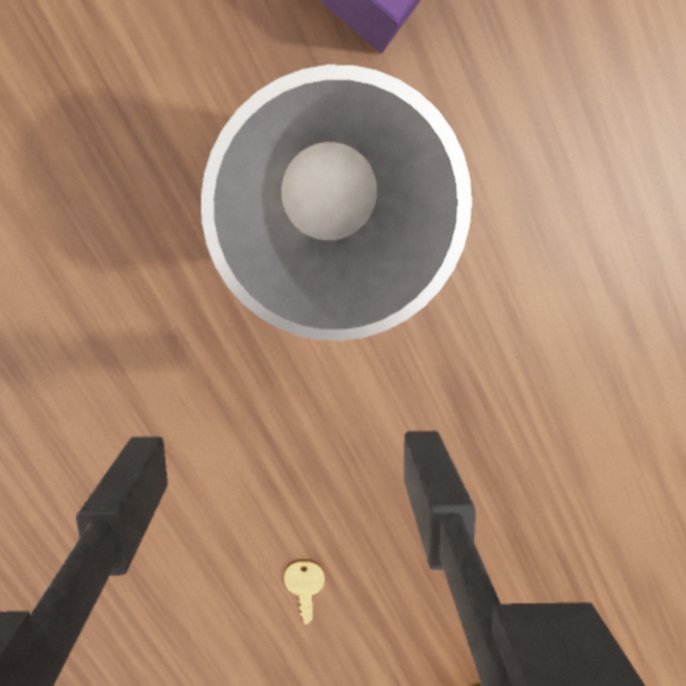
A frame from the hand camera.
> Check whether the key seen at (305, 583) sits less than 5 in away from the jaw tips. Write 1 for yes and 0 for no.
0
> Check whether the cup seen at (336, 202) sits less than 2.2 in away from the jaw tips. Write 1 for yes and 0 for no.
0
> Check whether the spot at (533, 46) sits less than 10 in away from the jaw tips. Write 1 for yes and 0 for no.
1
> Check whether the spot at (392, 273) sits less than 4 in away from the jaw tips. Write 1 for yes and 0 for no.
1
